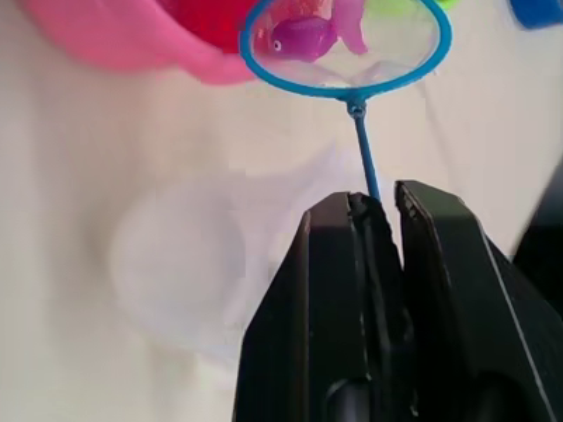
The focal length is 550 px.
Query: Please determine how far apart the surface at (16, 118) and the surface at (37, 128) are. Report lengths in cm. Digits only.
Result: 0.9
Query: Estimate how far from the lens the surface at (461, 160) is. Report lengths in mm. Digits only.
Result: 483
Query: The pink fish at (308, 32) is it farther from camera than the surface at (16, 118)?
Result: No.
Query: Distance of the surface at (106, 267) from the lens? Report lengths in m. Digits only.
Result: 0.249
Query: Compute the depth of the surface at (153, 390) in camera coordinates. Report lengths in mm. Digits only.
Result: 259
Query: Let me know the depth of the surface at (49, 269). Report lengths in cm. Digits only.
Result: 23.4
